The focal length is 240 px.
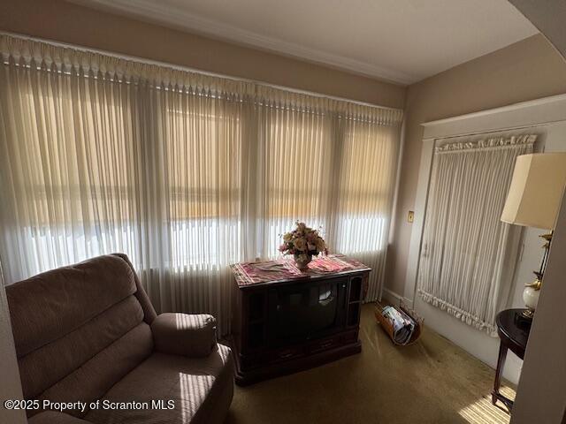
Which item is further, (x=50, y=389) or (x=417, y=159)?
(x=417, y=159)

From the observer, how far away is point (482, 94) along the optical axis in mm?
2223

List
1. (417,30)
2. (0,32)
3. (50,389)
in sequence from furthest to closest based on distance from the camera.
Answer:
1. (417,30)
2. (0,32)
3. (50,389)

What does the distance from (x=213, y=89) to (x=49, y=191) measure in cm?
148

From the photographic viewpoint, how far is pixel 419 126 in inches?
110

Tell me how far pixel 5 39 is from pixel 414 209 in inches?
149

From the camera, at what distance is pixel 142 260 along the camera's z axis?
204 centimetres

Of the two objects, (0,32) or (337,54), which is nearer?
(0,32)

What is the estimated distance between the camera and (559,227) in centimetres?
65

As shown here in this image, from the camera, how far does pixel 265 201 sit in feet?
7.87

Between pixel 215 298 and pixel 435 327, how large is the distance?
2.43 meters

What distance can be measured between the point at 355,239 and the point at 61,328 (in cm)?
267

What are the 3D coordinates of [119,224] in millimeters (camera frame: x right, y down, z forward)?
(-1335, 105, 1935)

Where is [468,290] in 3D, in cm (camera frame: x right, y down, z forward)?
(180, 76, 230)

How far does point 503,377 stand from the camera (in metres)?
2.03

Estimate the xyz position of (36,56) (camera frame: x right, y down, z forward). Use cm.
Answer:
(-168, -106, 161)

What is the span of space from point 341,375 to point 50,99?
3.09 metres

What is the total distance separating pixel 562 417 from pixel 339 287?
1.55m

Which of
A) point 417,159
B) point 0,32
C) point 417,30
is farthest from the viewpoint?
point 417,159

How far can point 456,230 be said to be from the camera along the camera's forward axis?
2.40 meters

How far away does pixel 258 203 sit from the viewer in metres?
2.38

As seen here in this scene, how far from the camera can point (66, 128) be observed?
174 centimetres

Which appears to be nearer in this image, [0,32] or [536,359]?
[536,359]
